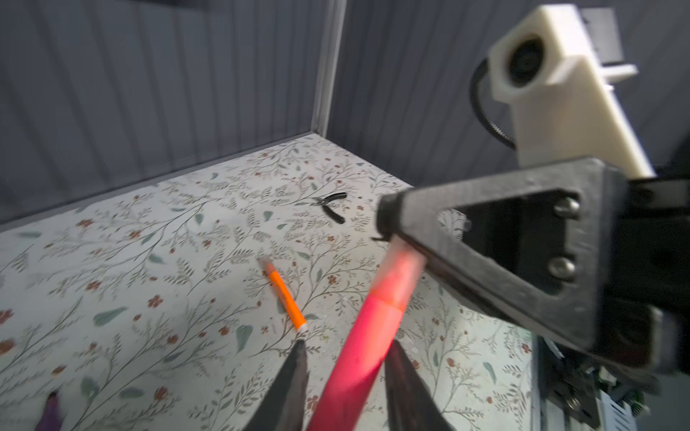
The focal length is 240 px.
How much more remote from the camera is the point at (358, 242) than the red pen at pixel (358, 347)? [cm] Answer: 39.9 cm
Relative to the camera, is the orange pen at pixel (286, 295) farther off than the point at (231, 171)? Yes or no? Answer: No
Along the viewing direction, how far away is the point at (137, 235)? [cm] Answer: 38.5 cm
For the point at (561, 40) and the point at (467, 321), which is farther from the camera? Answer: The point at (467, 321)
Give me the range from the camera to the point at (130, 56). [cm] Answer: 39.9 cm
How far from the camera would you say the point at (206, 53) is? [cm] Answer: 48.5 cm
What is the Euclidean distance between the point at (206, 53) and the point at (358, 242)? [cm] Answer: 46.8 cm
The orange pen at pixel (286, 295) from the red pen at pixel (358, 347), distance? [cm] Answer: 28.9 cm
